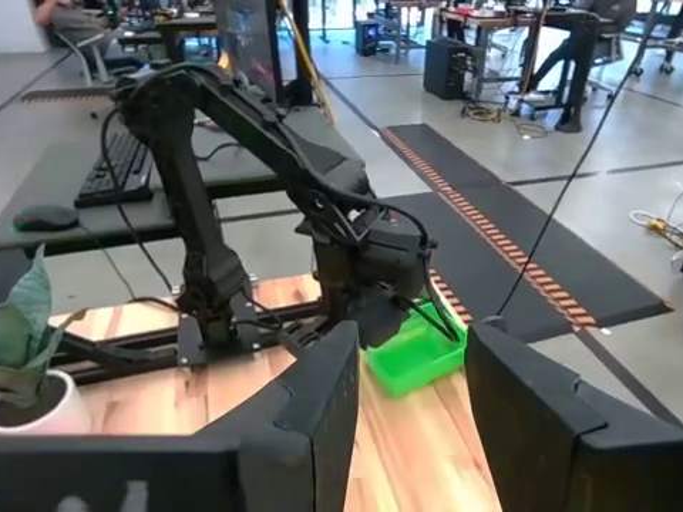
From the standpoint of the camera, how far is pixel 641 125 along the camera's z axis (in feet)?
14.03

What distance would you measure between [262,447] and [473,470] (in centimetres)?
60.8

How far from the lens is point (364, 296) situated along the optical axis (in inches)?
21.19

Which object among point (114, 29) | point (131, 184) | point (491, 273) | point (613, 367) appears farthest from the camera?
point (114, 29)

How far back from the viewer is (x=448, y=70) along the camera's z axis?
16.960 ft

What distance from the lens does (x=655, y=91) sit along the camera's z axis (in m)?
5.14

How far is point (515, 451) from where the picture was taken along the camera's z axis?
76 mm

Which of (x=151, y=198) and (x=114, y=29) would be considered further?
(x=114, y=29)

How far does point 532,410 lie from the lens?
0.07 metres

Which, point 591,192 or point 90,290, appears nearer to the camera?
point 90,290

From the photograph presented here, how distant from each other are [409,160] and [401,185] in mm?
521

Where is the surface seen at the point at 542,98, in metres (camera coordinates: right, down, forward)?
(2.139, -1.668, 4.751)

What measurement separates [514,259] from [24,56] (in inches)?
277.99

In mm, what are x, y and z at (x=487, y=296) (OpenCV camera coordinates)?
(711, 197, 2200)

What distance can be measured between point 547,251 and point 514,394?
2.70 meters

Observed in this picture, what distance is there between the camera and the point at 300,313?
81.0 cm

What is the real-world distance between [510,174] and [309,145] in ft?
10.73

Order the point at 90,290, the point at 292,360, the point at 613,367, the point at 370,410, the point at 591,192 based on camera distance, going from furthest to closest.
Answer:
the point at 591,192 → the point at 613,367 → the point at 90,290 → the point at 292,360 → the point at 370,410

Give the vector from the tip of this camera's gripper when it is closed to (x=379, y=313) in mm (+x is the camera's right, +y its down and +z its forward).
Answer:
(26, 47, 426)

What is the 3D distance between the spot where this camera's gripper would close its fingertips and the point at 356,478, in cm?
52.2

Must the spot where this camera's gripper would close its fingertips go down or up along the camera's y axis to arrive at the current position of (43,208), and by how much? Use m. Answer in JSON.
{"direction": "up", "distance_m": 0.116}

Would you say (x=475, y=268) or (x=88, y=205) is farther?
(x=475, y=268)

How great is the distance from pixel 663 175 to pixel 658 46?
3.09 m

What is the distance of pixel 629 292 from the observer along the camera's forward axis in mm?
2192

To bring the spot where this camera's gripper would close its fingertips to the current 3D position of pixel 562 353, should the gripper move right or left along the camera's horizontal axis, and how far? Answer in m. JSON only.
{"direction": "right", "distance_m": 0.912}

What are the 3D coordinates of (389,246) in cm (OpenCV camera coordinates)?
(5.1, -1.0, 48.4)

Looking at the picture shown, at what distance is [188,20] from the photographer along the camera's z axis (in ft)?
11.39
